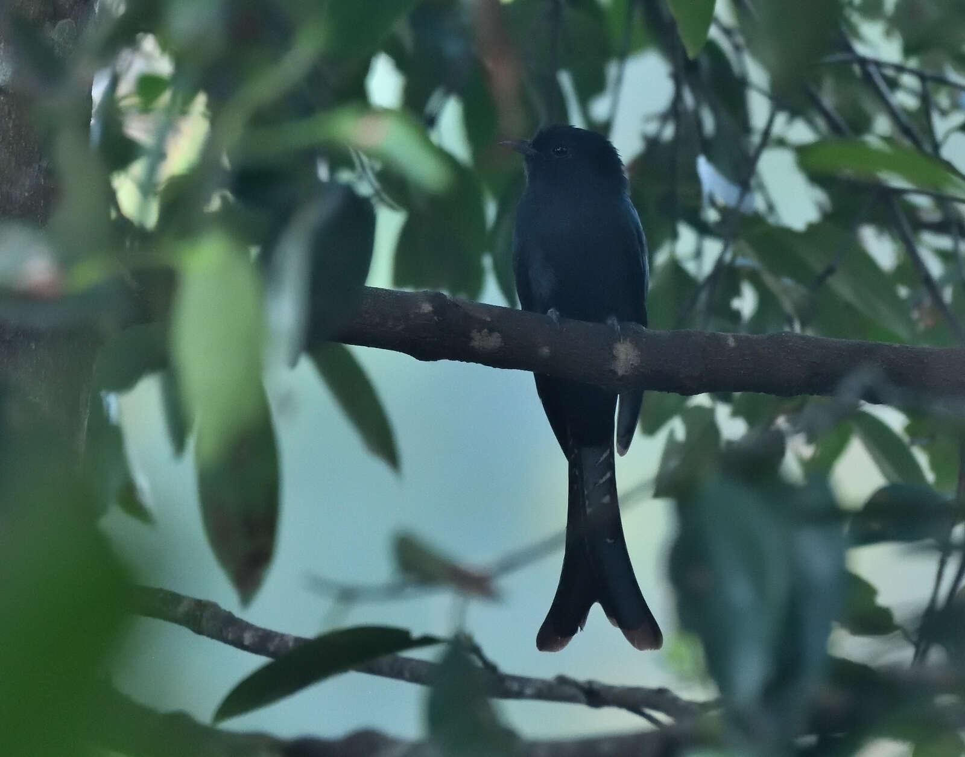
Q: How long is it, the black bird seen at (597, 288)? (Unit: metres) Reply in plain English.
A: At its longest, the black bird seen at (597, 288) measures roughly 0.240 metres.
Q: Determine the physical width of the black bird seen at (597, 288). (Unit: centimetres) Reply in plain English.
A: The black bird seen at (597, 288) measures 5.6 centimetres across.
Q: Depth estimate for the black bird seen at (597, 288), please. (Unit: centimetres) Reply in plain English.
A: The camera is separated from the black bird seen at (597, 288) by 78.4 centimetres.
